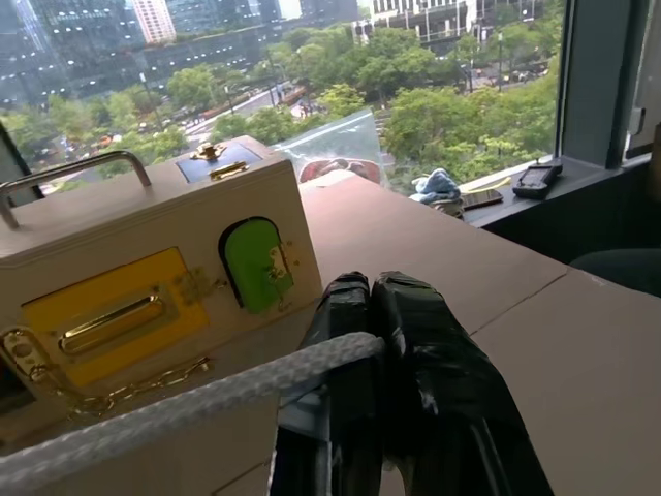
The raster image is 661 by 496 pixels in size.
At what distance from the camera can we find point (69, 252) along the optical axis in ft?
0.89

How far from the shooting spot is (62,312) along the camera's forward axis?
0.914ft

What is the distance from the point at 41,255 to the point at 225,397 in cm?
27.0

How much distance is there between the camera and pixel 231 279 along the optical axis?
12.78 inches

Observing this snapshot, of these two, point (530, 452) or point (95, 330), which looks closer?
point (530, 452)

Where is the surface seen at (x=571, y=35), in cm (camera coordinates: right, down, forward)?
(74.9, -64.7, 121.7)

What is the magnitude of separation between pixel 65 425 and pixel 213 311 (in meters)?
0.14

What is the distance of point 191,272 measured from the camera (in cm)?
31.0

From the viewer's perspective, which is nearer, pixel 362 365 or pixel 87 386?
pixel 362 365

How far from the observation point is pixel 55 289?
0.896ft

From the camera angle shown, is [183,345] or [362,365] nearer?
[362,365]

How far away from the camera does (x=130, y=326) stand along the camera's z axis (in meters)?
0.30

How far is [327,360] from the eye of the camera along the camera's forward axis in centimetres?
5.8

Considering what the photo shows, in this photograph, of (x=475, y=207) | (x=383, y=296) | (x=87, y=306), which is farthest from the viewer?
(x=475, y=207)

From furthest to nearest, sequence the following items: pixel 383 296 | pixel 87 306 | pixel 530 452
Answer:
1. pixel 87 306
2. pixel 383 296
3. pixel 530 452

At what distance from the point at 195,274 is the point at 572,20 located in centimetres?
140.7

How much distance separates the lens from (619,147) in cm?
120.3

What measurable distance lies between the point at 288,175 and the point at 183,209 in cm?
8.5

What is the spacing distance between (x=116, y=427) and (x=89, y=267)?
0.26 m

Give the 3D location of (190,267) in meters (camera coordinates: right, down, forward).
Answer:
(-0.099, 0.012, 0.308)

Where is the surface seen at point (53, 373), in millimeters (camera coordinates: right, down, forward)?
(-190, 87, 289)

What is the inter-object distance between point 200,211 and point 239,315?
9.8cm

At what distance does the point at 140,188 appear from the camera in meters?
0.32
